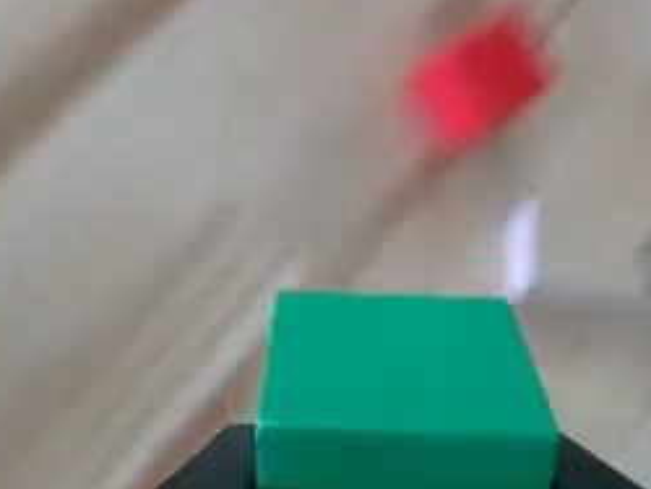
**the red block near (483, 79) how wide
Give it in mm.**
29mm

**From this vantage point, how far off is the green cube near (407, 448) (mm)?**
84mm

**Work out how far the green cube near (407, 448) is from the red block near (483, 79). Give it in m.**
0.21m

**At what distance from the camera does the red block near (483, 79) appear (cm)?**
26cm

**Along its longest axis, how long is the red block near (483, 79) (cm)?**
4cm

